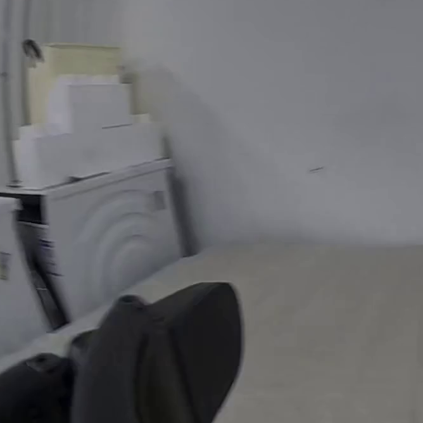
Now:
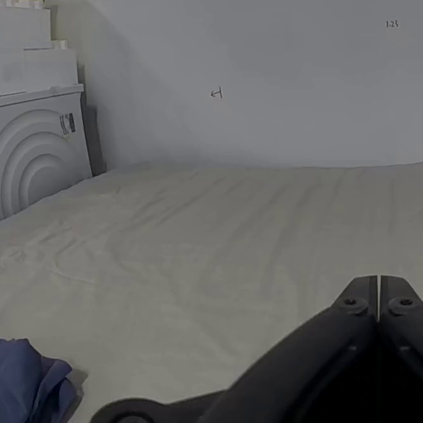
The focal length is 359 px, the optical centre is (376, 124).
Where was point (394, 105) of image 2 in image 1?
out of view
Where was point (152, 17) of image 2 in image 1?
[239, 89]
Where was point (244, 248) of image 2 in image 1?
[382, 370]
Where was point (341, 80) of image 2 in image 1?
out of view
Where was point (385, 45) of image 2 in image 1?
out of view
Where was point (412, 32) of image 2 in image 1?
out of view
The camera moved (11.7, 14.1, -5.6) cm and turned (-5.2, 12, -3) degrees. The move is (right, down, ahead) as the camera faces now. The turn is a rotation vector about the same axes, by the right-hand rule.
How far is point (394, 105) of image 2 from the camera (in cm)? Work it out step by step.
In image 1: out of view, so can't triangulate
Depth by eye: about 120.0 cm
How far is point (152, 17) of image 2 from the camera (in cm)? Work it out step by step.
In image 1: (239, 89)
Lens distortion: too large to triangulate
Depth by eye: about 117.2 cm
